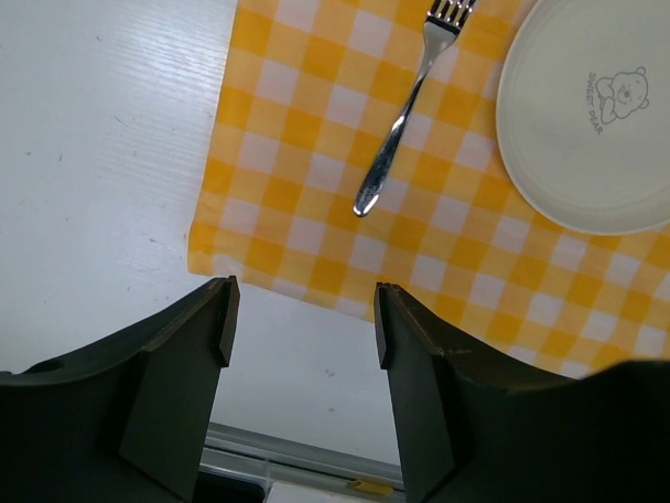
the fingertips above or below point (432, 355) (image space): above
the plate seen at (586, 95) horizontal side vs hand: right
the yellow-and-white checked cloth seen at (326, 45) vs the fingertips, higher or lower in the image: higher
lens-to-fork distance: 29.3 cm
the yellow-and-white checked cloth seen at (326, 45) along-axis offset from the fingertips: 21.4 cm
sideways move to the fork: right 9.3 cm
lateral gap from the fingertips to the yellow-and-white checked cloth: right 0.8 cm
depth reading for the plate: 31.2 cm
